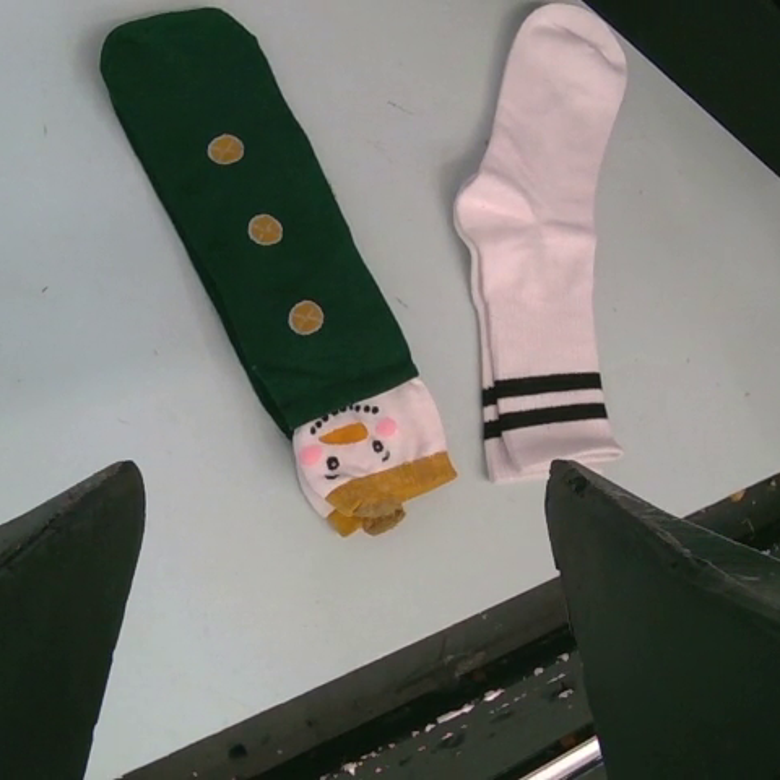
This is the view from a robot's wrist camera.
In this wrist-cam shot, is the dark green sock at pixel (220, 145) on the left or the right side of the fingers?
left

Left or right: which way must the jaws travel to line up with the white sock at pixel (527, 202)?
right

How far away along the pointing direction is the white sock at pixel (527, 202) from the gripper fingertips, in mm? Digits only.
255

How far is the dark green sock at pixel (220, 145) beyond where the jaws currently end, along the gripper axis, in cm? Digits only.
23.0

